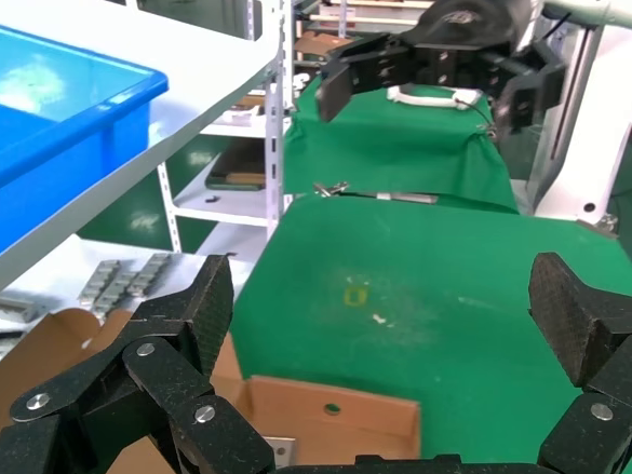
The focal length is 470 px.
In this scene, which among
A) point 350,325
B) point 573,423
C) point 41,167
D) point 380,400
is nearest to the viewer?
point 573,423

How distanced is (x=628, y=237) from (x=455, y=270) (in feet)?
6.948

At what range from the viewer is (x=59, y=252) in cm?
93.3

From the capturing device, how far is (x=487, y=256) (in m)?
0.755

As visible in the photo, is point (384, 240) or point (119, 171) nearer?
point (119, 171)

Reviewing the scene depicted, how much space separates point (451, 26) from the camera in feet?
1.036

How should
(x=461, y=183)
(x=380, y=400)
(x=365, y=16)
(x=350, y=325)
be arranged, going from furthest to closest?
(x=365, y=16) → (x=461, y=183) → (x=350, y=325) → (x=380, y=400)

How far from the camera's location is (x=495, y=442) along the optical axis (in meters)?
0.487

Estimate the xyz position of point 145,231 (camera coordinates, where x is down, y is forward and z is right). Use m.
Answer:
(-0.025, 2.210, -0.778)

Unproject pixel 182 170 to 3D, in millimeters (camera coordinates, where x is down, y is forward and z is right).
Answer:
(-380, 2716, -752)

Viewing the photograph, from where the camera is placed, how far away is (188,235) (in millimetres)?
2097

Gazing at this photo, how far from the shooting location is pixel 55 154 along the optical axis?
0.289m

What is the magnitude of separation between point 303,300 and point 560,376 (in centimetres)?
34.6

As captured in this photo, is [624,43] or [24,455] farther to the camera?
[624,43]

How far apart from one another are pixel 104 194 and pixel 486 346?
1.573 feet

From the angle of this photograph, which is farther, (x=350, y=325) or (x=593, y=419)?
(x=350, y=325)

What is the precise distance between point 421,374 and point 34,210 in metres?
0.439

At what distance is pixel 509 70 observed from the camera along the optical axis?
271 millimetres

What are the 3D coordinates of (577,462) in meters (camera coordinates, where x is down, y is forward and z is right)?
(0.036, 0.072, 0.042)

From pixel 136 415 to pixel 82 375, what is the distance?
14mm

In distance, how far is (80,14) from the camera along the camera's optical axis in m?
0.672

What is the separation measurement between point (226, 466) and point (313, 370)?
19.80 inches

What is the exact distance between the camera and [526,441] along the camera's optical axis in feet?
1.602
